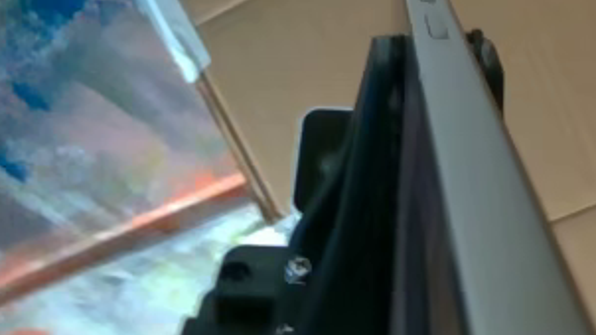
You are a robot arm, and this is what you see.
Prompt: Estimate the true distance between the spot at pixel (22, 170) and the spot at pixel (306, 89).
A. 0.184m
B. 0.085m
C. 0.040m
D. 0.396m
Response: D.

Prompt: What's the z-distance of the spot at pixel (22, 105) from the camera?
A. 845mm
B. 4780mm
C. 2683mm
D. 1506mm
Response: A.

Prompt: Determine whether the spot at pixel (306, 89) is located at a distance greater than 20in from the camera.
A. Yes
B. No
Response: A.

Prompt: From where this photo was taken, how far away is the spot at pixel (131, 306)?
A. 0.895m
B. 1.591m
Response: A.

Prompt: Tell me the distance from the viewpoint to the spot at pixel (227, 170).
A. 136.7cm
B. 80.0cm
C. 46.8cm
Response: B.

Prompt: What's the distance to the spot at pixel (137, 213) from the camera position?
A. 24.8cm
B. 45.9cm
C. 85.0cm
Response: C.

